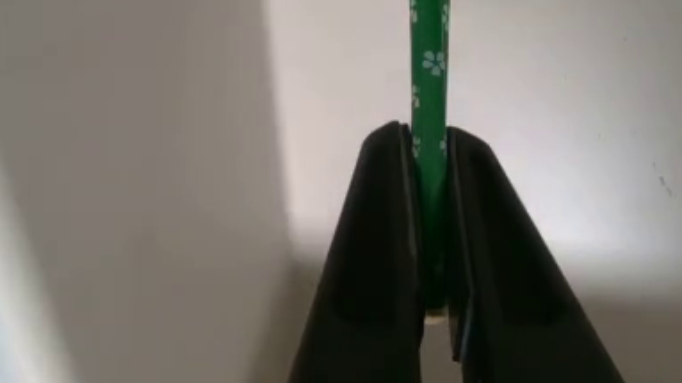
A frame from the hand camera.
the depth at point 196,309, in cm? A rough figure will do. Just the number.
20
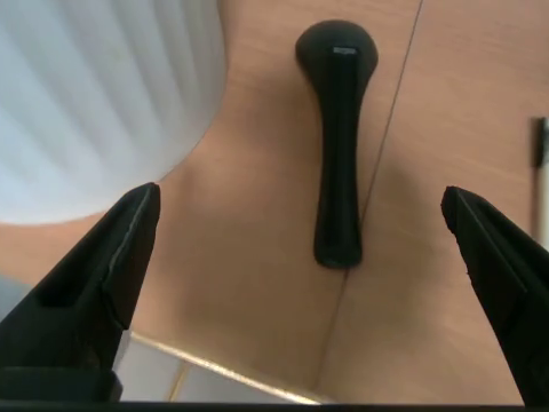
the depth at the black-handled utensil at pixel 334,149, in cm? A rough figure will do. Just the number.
19
